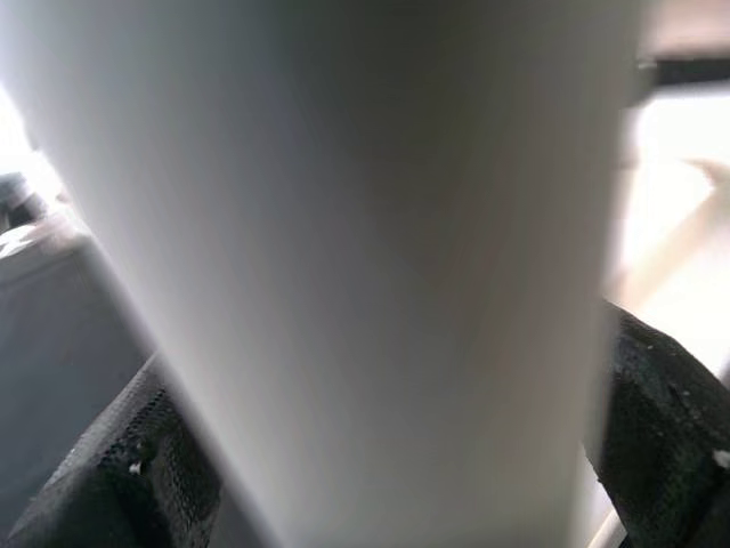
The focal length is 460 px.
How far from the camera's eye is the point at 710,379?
60mm

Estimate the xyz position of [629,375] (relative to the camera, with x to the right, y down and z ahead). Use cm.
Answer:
(3.9, 1.6, 6.8)

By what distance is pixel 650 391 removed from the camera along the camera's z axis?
2.52 inches

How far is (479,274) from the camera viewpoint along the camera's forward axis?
1.76 inches

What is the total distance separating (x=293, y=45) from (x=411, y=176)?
1.4 centimetres

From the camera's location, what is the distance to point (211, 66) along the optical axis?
0.04 meters

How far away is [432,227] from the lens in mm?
42

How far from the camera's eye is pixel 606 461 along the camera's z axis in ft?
0.24

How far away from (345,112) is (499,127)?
0.01m

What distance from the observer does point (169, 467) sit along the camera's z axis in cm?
6.3

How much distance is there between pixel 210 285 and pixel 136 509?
32 millimetres

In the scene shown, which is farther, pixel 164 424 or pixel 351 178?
pixel 164 424

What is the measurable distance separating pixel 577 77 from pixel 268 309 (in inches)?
1.46

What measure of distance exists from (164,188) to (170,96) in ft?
0.04

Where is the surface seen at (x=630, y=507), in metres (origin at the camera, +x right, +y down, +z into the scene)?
(0.040, 0.036, 0.069)

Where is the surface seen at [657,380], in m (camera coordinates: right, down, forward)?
(0.040, 0.015, 0.062)

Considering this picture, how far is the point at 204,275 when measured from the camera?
5.3 cm

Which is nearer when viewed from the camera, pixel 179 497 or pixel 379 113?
pixel 379 113

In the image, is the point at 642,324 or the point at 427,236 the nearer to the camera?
the point at 427,236

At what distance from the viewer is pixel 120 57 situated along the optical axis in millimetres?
40

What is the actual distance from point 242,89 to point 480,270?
0.03 meters
